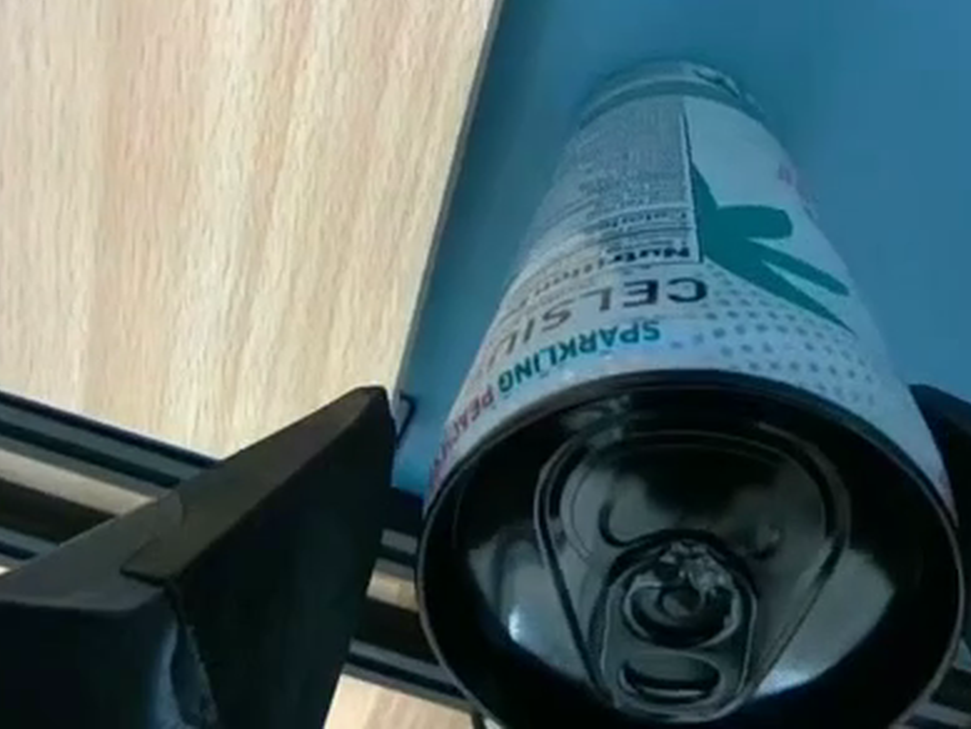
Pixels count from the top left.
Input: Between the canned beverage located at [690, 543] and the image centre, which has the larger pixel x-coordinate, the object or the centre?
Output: the object
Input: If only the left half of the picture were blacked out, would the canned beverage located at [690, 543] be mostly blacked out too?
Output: no
